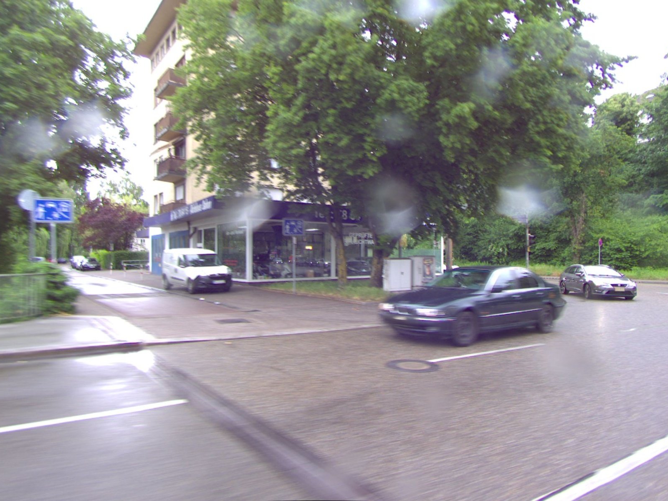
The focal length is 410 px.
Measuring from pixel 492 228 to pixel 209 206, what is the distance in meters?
37.8

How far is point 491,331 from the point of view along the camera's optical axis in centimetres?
890

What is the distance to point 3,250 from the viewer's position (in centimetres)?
1846

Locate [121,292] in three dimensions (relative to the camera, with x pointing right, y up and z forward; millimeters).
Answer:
(-8045, -1540, 15255)

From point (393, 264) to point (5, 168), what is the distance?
50.3 feet

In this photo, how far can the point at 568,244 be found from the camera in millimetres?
40863

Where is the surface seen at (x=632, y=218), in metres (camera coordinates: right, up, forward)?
(27.14, 2.77, 38.32)

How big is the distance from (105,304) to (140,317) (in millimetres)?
3168

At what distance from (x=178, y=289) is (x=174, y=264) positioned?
4.00 ft

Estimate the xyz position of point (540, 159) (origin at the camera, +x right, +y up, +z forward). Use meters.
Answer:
(5.55, 2.36, 11.29)

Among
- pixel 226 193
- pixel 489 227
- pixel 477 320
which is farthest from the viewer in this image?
pixel 489 227

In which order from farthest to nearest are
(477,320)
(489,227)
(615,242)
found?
(489,227), (615,242), (477,320)

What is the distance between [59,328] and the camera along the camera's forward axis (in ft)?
32.2

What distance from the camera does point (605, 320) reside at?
1106 cm

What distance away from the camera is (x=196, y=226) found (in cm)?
2596

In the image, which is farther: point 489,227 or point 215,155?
point 489,227

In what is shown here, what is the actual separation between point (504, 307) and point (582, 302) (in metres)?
9.20

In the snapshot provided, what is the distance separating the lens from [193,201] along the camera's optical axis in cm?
2096

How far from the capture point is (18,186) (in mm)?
13145

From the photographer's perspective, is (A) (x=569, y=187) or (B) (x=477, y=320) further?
(A) (x=569, y=187)

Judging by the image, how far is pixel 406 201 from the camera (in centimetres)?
1496

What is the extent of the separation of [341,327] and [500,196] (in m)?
10.6

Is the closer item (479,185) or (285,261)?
(479,185)
